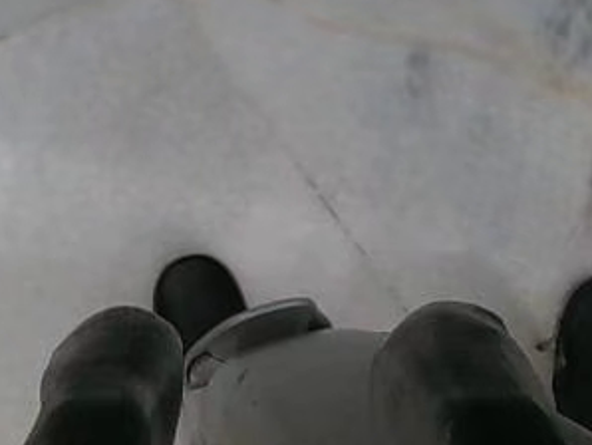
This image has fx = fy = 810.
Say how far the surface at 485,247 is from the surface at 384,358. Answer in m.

0.541 meters

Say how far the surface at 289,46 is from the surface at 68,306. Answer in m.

0.245 meters

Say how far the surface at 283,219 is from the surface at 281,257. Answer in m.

0.027 meters

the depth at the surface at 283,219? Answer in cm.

59.2 centimeters

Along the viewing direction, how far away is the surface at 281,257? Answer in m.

0.591 meters

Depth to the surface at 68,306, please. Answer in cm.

57.1 centimeters

